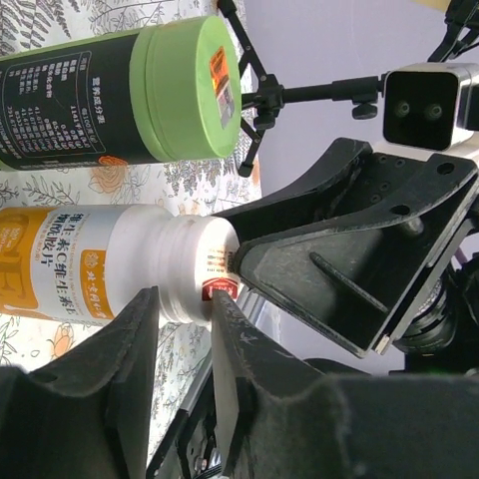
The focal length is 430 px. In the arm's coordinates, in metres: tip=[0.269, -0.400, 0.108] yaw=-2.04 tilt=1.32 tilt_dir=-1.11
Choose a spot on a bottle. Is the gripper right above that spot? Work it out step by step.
Bottle: pixel (61, 261)
Where the gripper would land: (182, 298)
Gap right in the image ≈ -0.008 m
Gap up in the image ≈ 0.012 m
Image right, in the arm's axes = (cos(yaw), sin(yaw)) = (cos(-2.04), sin(-2.04)) = (-0.452, -0.892)
Image up, in the arm's axes = (-sin(yaw), cos(yaw)) = (0.892, -0.452)
Move = gap right · image right + gap up · image up = -0.008 · (-0.452, -0.892) + 0.012 · (0.892, -0.452) = (0.014, 0.002) m
Goal = tip + move = (0.269, -0.400) + (0.014, 0.002) = (0.283, -0.398) m
Length of the move = √(0.014² + 0.002²) = 0.014 m
Lined up (within 0.02 m)? 0.014 < 0.02, so yes
